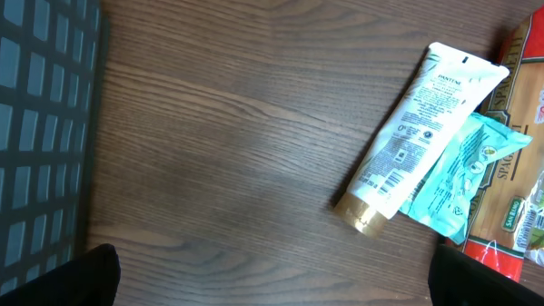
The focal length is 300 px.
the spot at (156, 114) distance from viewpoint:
0.307 m
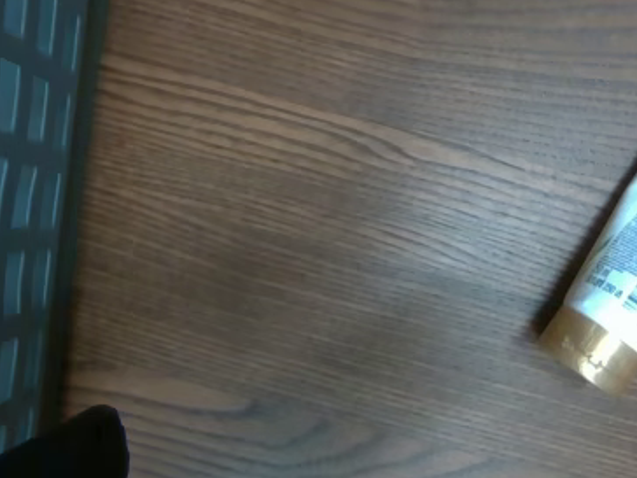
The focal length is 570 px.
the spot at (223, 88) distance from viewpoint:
0.322 m
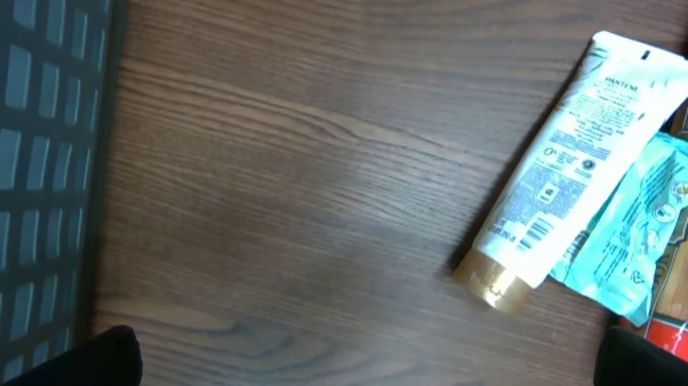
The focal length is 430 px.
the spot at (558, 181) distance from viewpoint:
0.276 m
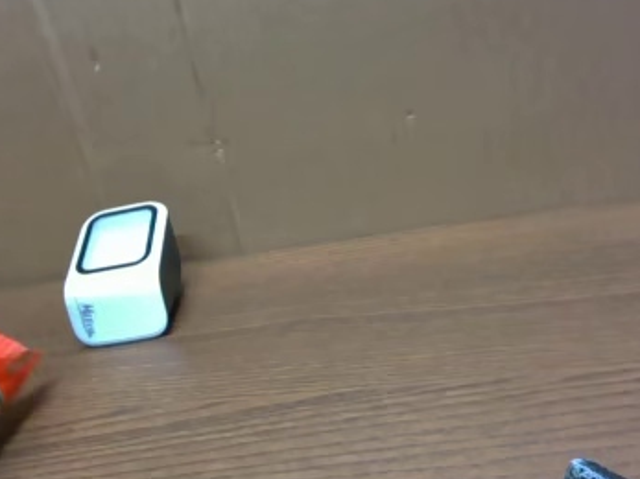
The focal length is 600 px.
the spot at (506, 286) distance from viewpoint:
0.496 m
